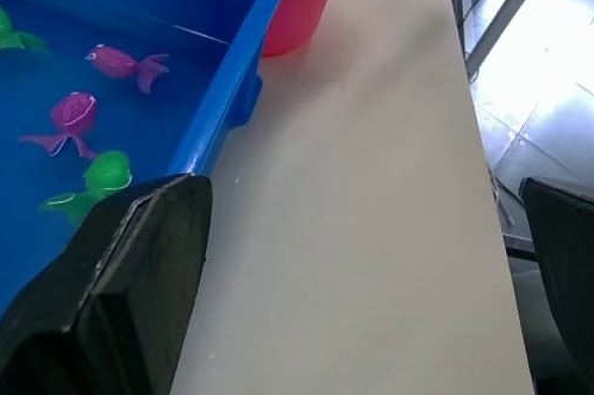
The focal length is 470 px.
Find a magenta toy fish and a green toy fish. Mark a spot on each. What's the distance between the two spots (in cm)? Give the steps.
Magenta toy fish: pixel (118, 66), depth ≈ 24.2 cm
Green toy fish: pixel (107, 176), depth ≈ 20.0 cm
Gap in the image plane ≈ 6.3 cm
Depth gap = 24.2 - 20.0 = 4.2 cm
Straight-line distance = sqrt(gap in the image plane^2 + depth gap^2) = sqrt(6.3^2 + 4.2^2) = 7.6 cm
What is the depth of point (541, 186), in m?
0.090
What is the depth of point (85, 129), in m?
0.223
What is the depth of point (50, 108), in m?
0.230
